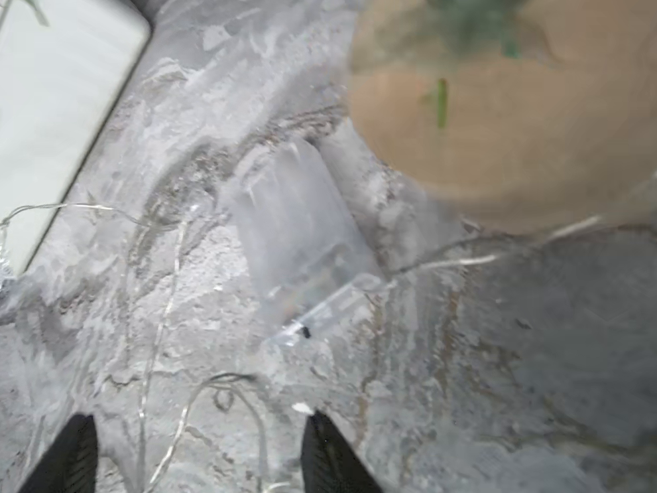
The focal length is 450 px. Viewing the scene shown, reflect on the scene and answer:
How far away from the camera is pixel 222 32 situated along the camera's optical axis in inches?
12.32

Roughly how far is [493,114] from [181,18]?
1.058 feet

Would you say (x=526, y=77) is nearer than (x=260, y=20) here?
Yes

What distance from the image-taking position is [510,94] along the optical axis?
12.8 centimetres

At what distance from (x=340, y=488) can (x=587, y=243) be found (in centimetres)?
11.5

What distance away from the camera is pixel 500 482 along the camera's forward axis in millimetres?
159

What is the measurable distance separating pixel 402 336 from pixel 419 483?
44mm

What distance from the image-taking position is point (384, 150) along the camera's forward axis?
0.481ft

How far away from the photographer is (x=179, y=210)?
0.293 m

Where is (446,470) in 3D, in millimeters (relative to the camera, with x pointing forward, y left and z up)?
(168, -34, -66)

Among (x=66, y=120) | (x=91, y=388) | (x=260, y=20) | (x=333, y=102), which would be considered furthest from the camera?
(x=66, y=120)

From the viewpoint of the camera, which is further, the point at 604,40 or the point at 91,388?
the point at 91,388

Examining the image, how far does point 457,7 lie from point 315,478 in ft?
0.389

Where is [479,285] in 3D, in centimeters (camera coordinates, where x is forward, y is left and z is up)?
(17.5, -4.8, -1.1)

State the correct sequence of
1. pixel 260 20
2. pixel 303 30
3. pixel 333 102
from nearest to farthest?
pixel 333 102, pixel 303 30, pixel 260 20

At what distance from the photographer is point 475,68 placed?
0.134 m

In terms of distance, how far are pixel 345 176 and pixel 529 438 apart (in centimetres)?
11.2

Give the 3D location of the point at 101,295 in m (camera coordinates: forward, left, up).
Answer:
(0.333, 0.183, -0.039)

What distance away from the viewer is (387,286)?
0.193 metres

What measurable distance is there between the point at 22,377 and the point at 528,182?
1.488 feet

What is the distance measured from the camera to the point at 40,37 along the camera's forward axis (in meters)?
0.329

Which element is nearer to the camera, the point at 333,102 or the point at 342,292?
the point at 342,292

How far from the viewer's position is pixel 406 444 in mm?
176
